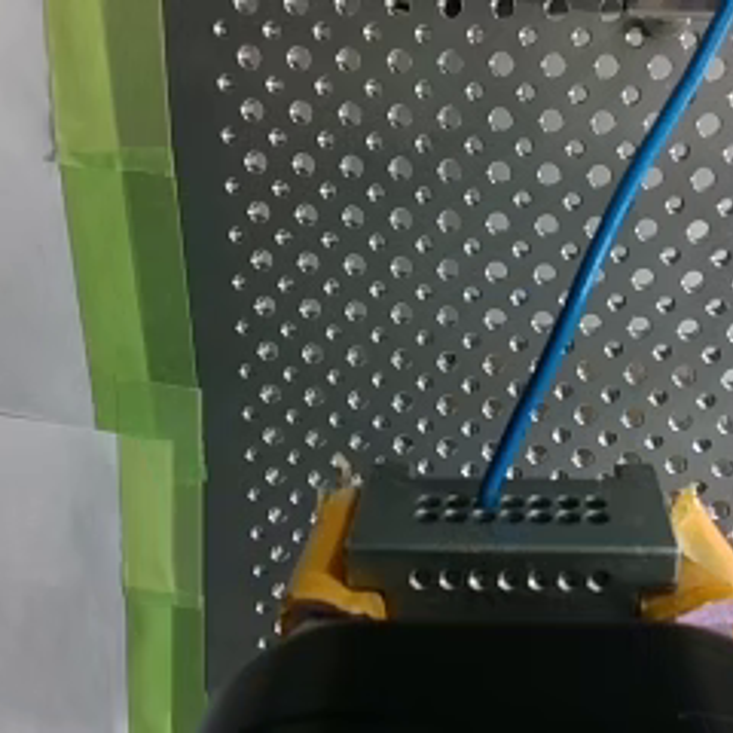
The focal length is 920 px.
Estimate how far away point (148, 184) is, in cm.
38.4
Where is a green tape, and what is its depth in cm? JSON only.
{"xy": [105, 32], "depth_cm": 36.6}
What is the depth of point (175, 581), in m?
0.447
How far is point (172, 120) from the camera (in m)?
0.374
